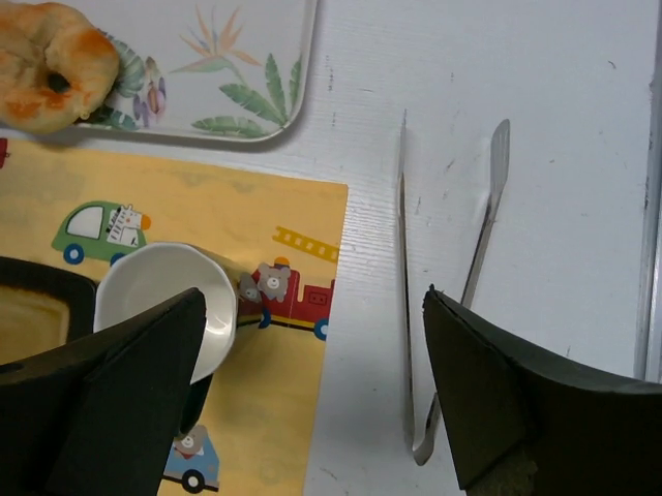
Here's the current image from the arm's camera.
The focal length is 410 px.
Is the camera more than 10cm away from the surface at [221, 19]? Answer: yes
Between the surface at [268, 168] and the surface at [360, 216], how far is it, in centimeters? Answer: 8.8cm
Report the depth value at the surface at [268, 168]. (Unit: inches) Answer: 13.6in
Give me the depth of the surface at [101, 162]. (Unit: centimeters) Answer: 35.1cm
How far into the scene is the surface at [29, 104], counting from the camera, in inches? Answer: 12.3in
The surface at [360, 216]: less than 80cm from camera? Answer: yes
